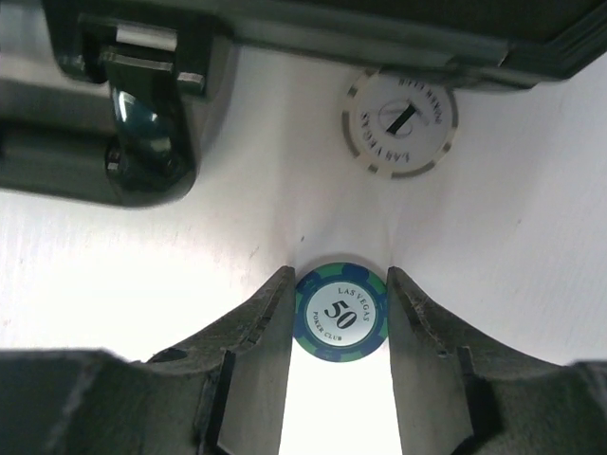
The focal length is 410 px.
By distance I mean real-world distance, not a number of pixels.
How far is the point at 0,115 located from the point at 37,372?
0.120 m

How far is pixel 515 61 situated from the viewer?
3.34 inches

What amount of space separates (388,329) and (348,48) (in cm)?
8.9

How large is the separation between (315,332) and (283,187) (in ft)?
0.180

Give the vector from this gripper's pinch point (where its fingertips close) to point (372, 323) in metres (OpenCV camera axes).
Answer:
(0.012, 0.019, 0.001)

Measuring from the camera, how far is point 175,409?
0.048 m

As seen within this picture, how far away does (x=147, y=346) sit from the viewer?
0.164 m

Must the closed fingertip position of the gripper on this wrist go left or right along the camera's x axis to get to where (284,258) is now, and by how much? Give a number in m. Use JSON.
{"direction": "left", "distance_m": 0.021}

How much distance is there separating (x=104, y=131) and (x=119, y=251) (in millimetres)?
47

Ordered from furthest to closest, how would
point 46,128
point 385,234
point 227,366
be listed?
point 385,234, point 46,128, point 227,366

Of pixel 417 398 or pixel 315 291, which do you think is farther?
pixel 315 291

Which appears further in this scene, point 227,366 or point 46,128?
point 46,128

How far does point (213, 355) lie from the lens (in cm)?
7.3

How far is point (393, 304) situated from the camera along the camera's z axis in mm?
124

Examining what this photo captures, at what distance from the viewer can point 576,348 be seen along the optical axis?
15.3 centimetres

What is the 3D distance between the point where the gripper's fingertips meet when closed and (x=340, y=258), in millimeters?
6

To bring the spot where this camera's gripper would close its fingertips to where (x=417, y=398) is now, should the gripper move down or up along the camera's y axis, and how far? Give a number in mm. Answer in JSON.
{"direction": "down", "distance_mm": 18}

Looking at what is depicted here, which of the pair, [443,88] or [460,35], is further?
[443,88]

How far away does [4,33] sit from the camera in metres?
0.141

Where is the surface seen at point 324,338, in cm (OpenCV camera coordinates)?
(0.8, 4.2, 15.3)

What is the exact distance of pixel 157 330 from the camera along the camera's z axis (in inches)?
6.39

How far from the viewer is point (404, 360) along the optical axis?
97 millimetres

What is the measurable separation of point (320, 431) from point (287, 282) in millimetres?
79

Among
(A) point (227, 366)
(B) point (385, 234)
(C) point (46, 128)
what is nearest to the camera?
(A) point (227, 366)

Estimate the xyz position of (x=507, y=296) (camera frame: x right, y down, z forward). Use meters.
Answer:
(0.079, 0.027, 0.150)

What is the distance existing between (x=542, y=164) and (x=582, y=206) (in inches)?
0.91

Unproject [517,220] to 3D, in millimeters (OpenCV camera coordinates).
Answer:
(79, -3, 144)
